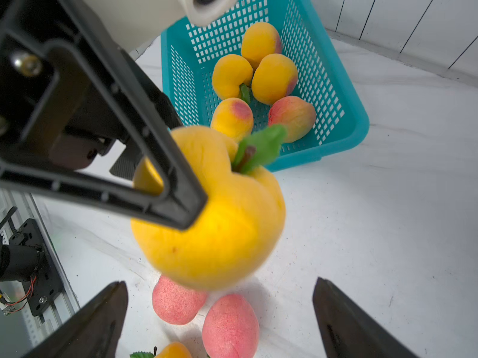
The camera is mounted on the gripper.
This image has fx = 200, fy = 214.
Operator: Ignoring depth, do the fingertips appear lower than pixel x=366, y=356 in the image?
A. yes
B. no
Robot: B
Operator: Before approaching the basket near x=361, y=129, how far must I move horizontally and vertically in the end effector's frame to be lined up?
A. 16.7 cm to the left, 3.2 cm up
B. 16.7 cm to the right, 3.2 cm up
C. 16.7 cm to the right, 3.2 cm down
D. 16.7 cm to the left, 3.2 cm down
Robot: B
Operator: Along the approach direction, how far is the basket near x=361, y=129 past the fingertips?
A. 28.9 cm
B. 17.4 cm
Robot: B
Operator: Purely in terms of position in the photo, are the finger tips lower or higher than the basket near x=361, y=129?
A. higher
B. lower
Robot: B
